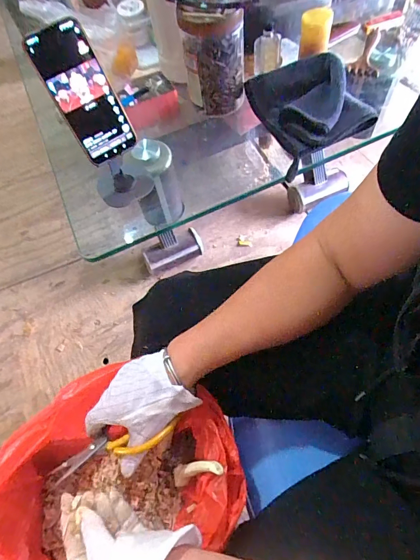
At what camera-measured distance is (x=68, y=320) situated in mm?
974

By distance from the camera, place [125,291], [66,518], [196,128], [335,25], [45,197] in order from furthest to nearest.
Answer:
[45,197], [125,291], [196,128], [335,25], [66,518]

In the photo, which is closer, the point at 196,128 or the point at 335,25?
the point at 335,25

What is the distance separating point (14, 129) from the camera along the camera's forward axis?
1.332 meters

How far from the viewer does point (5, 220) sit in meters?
1.167

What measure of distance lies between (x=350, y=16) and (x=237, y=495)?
30.68 inches

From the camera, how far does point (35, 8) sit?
564 mm

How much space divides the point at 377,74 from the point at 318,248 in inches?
16.76

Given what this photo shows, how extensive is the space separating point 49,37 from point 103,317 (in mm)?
691

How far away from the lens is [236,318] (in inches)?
15.76

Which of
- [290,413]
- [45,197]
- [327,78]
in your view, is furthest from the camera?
[45,197]

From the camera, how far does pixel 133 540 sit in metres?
0.338

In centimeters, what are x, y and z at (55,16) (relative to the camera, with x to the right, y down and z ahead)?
(-25.5, -43.5, 58.5)

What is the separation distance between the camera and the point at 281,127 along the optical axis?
535 mm

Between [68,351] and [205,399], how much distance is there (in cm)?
61.9

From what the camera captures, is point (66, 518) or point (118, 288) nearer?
point (66, 518)

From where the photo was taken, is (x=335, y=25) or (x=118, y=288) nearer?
(x=335, y=25)

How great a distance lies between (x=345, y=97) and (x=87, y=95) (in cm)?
38.0

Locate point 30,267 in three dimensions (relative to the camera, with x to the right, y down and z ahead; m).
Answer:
(-0.540, -0.039, 1.066)

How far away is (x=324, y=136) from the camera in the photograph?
525 millimetres

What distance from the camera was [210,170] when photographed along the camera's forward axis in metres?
1.182

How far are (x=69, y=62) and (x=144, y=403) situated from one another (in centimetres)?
41.7

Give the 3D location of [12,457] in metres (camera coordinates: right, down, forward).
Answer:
(-0.221, 0.198, 0.396)
